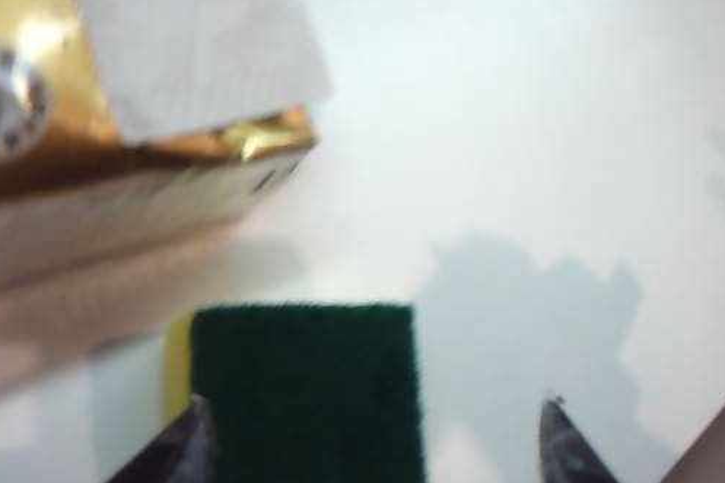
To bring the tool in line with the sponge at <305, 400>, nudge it left.
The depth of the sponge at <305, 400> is 17.9 cm.
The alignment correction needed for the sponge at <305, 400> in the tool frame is 2.7 cm left and 6.4 cm down.
